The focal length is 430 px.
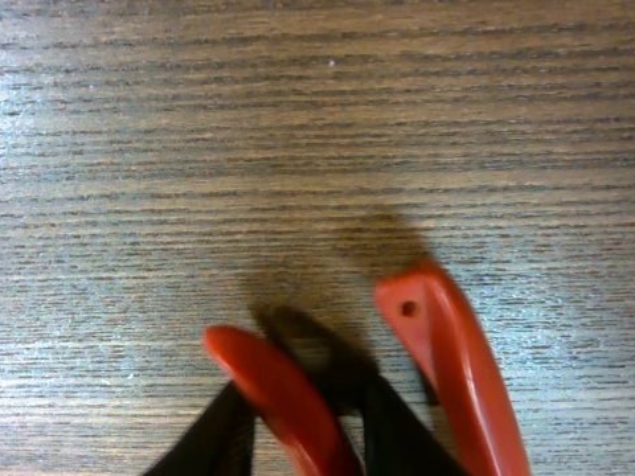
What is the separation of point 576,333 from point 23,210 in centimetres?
11.5

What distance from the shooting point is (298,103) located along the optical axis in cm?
7.5

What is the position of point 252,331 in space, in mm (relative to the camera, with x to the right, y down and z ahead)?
(-14, 20, 90)

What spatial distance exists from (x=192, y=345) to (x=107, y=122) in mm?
48

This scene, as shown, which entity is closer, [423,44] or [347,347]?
[423,44]

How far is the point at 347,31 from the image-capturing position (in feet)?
0.23

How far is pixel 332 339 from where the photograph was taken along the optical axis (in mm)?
92

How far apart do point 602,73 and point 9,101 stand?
10.3 centimetres

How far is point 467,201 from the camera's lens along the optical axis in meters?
0.08

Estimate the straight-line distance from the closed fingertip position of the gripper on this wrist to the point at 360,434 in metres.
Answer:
0.02

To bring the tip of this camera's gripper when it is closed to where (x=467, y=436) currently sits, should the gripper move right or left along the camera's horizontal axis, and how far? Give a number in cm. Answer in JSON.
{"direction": "right", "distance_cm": 3.0}

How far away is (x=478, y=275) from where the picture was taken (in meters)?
0.09

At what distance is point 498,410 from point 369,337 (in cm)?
2.7

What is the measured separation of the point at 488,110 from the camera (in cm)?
7.6

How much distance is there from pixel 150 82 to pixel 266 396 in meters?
0.06

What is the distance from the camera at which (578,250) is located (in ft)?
0.28

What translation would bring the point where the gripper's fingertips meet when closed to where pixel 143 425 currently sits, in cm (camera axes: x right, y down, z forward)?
(-3.8, 0.9, 0.4)

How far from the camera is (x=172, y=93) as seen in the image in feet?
0.24

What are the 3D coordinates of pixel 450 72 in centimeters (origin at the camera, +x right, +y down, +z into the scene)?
(2.3, -2.8, 7.4)

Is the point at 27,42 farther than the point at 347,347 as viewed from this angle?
No

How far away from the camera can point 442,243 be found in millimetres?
85

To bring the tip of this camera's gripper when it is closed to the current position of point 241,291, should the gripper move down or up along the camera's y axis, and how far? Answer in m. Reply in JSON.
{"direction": "up", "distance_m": 0.024}

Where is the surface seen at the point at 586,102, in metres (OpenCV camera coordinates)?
(0.047, -0.024, 0.076)

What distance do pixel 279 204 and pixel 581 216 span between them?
0.06 meters
